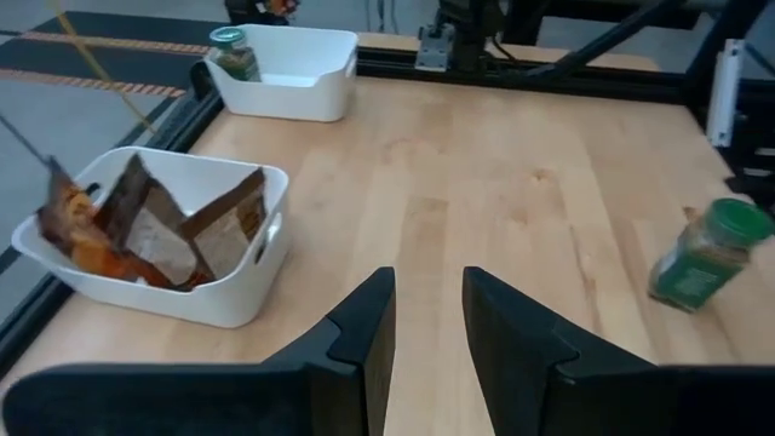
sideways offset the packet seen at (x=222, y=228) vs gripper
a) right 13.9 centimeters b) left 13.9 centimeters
b) left 13.9 centimeters
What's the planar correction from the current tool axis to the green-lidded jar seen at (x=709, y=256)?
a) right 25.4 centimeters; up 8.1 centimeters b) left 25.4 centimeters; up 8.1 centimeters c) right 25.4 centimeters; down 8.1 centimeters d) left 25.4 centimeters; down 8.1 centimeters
c) right 25.4 centimeters; down 8.1 centimeters
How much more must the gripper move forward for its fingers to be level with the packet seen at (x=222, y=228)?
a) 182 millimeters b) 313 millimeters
a) 182 millimeters
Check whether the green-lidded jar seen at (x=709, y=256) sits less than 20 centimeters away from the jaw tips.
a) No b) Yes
a) No
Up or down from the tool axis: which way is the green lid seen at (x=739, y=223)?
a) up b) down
b) down
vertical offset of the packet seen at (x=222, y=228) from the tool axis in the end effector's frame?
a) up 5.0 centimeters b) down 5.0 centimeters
b) down 5.0 centimeters
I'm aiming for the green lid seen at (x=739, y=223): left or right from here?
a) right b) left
a) right
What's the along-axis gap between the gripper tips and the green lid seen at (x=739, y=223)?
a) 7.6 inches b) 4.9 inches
a) 7.6 inches
